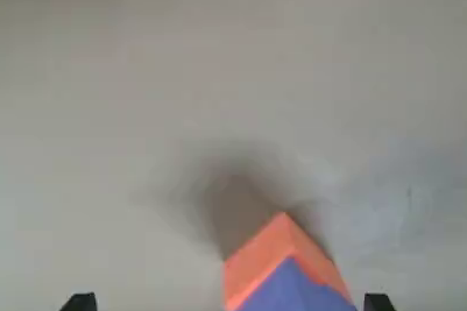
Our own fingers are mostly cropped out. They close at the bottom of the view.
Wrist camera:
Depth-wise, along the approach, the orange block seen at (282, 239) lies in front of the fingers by 13.2 centimetres.
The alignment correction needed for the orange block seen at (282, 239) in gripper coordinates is 2.3 centimetres to the right and 2.5 centimetres down.
